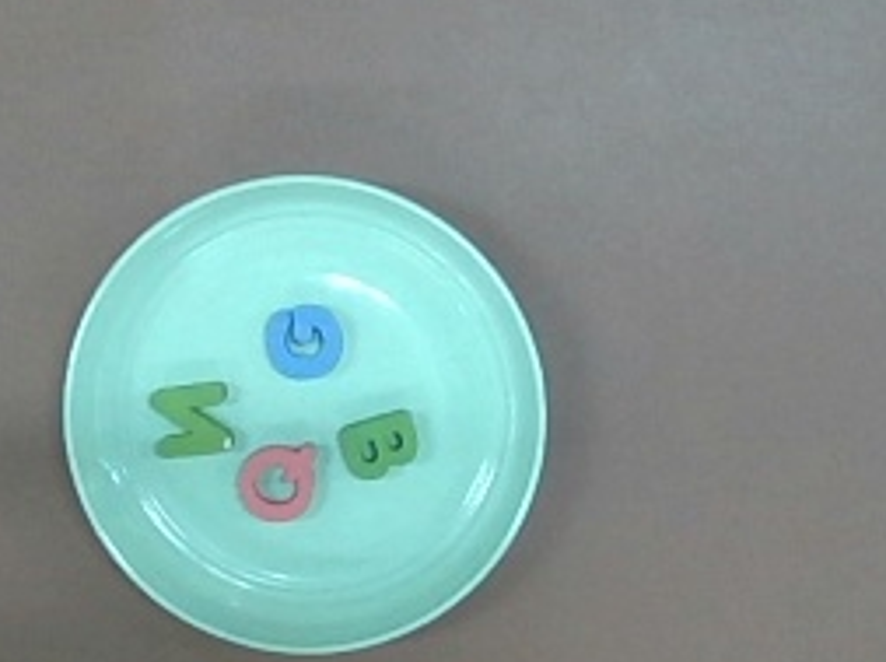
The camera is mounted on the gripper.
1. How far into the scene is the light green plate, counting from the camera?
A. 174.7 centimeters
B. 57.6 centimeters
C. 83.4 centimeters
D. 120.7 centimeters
B. 57.6 centimeters
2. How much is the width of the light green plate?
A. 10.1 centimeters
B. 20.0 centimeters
B. 20.0 centimeters
